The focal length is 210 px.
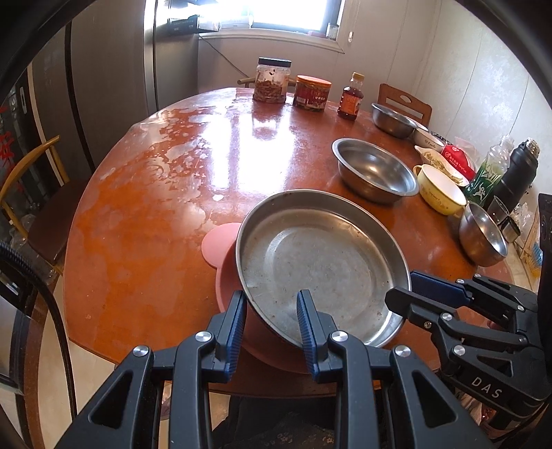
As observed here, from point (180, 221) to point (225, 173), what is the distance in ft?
0.318

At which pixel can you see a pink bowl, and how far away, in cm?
[224,276], 13.9 cm

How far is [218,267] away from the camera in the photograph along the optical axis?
142 millimetres

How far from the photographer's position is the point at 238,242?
13.4cm

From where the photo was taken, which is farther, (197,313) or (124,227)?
(124,227)

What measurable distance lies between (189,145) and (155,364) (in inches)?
13.39

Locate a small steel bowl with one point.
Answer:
[483,235]

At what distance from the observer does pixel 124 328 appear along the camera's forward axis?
0.134 meters

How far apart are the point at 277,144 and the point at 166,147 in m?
0.192

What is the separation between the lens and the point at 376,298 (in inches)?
6.10

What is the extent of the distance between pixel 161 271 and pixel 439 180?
0.491m

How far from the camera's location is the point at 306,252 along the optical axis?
6.67 inches

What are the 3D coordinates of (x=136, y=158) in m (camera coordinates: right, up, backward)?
(-0.227, 0.136, -0.276)

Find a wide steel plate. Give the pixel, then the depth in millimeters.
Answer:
[321,266], 165 millimeters

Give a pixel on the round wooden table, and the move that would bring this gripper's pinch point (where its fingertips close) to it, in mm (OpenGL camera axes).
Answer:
(155, 193), offset (-148, 94, -101)

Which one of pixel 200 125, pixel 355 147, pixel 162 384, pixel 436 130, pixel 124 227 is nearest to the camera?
pixel 162 384

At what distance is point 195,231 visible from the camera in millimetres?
206

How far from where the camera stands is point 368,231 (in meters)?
0.184

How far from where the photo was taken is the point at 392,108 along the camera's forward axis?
98.1 cm

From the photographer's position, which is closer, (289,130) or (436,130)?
(289,130)

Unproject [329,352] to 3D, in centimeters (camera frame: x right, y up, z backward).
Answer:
(2.2, -4.5, -7.4)

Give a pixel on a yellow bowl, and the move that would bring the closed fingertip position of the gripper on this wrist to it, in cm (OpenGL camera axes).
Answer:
(440, 193), offset (27.8, 11.4, -13.7)

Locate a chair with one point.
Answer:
(31, 193)
